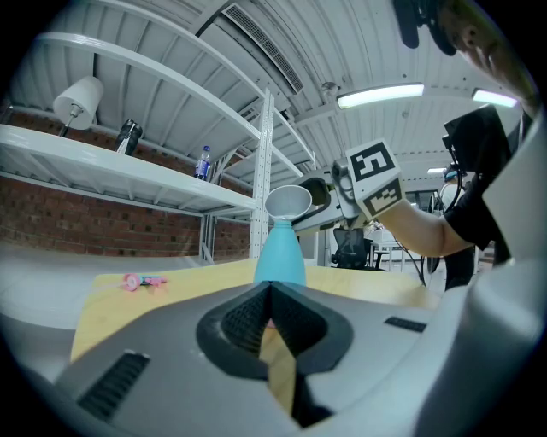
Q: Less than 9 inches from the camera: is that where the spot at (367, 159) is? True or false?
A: true
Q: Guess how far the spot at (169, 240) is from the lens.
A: 31.2 inches
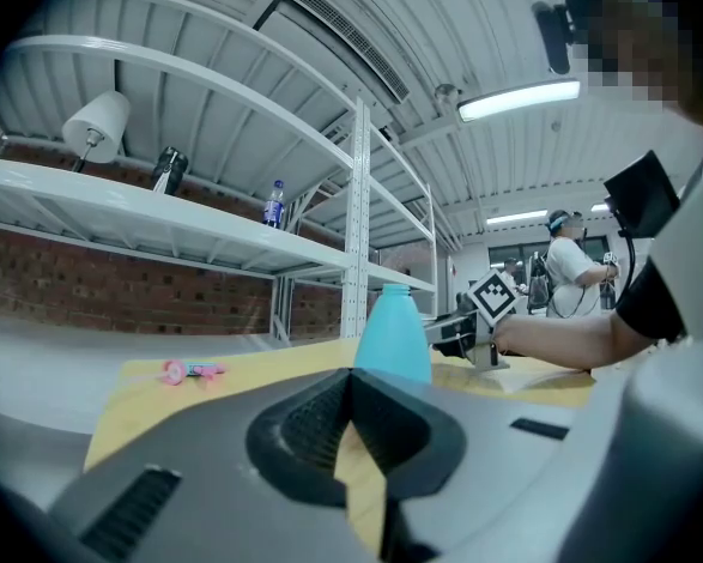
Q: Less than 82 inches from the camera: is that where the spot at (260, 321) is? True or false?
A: true
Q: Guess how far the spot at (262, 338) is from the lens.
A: 33.4 inches
